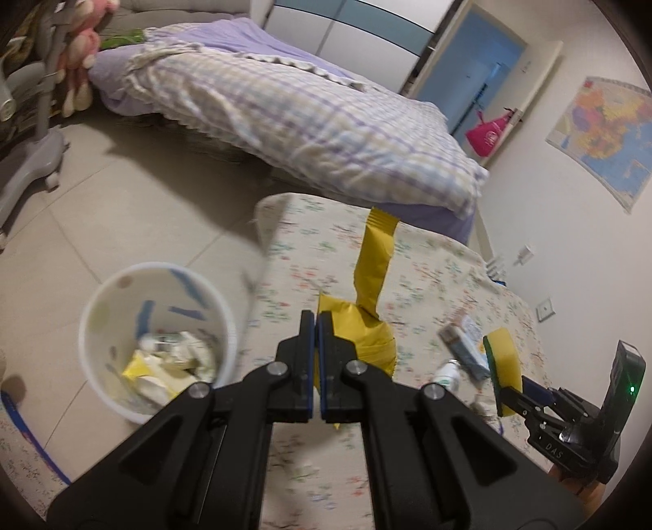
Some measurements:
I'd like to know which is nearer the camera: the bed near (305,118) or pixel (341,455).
Pretty sure it's pixel (341,455).

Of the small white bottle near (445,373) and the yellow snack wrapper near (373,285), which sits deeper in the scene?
My answer is the small white bottle.

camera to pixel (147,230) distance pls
59.4 cm.

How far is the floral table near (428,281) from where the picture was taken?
Close to 38.8 cm.

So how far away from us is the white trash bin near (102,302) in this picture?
Roughly 20.6 cm.

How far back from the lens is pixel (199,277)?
It's about 26.2 cm away.

